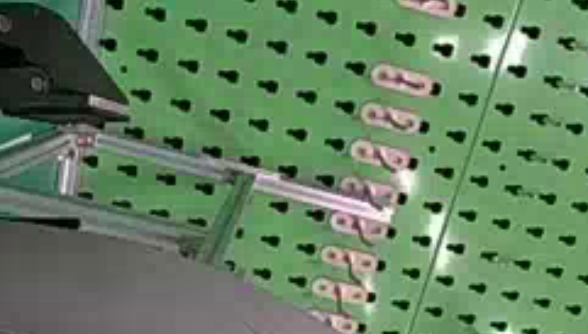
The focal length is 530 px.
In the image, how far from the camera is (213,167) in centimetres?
68.1

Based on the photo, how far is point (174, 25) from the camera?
64.9cm

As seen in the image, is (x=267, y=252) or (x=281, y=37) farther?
(x=267, y=252)

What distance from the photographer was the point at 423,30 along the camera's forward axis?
2.098ft

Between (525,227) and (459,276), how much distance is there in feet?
0.368

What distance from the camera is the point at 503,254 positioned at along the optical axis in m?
0.703

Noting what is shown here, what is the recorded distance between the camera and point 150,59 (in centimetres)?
66.6

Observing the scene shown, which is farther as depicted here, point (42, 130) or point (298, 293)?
point (298, 293)

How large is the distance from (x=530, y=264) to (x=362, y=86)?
346 millimetres

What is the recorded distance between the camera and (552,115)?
0.657 meters

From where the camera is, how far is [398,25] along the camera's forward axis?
0.640 m

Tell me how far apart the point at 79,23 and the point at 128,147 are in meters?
0.155

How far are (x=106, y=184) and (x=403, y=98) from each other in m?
0.394

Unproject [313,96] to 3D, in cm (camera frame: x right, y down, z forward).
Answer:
(2.7, -9.1, 67.9)

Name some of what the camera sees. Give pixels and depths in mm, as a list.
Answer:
- stand [291,191]: 680 mm

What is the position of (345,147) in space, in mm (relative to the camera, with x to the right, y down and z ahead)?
(67, -25, 677)

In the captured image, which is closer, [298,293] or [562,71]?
[562,71]

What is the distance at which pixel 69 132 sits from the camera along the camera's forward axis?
660mm
